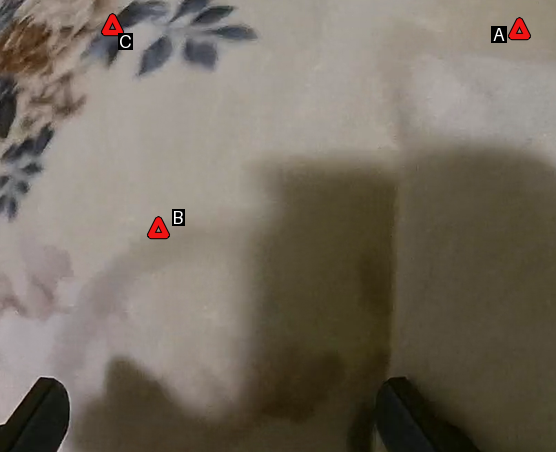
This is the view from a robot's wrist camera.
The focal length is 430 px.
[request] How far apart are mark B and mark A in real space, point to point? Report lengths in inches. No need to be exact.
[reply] 6 in.
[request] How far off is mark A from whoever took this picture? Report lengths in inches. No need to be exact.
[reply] 5 in.
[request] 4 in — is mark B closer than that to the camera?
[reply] No.
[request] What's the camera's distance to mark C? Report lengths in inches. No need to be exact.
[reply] 7 in.
